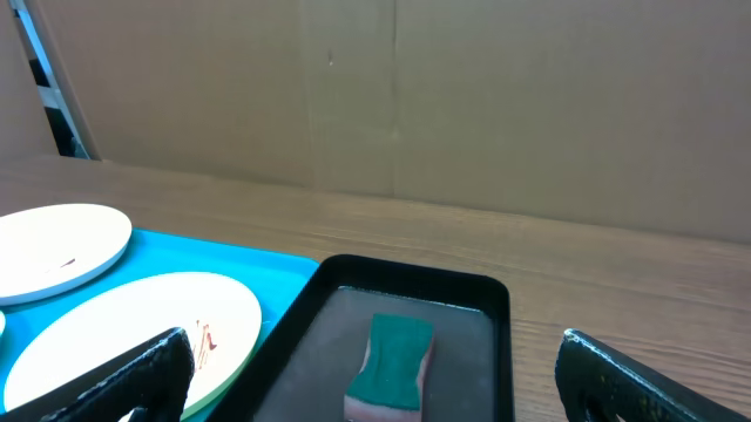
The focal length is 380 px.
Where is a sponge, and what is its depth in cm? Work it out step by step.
Position in the image: (384, 392)
Endpoints: (362, 366), (424, 376)
Size in pixels = √((424 − 362)² + (376 − 366)²) = 63 px
Real size ≈ 4.7 cm
Depth = focal length × real size ÷ size in pixels = 380 × 4.7 ÷ 63 = 28.3 cm
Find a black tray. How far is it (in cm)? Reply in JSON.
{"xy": [290, 385], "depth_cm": 30.4}
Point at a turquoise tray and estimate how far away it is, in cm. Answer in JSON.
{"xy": [275, 273], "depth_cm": 44.4}
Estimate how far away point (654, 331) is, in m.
0.361
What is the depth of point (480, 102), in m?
0.540
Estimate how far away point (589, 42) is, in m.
0.465
